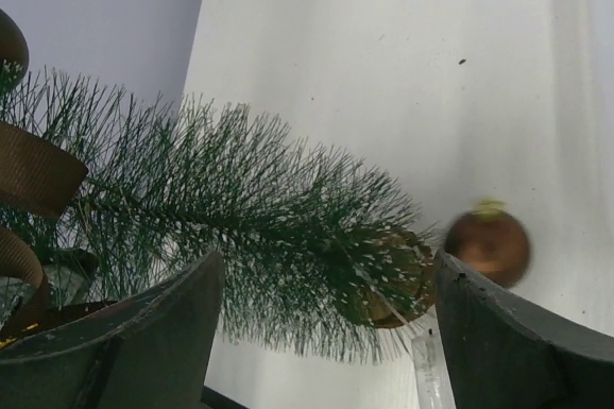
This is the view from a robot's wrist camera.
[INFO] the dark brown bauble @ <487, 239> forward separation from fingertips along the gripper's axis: 3 inches
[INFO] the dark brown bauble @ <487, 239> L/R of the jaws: right
